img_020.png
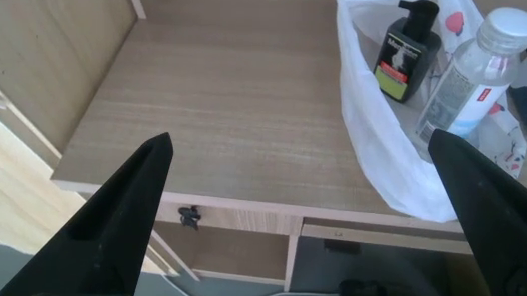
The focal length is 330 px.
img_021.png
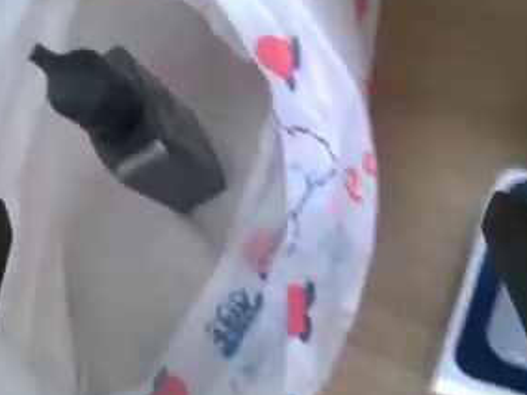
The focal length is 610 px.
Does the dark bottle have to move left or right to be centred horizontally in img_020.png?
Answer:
left
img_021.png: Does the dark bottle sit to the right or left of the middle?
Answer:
left
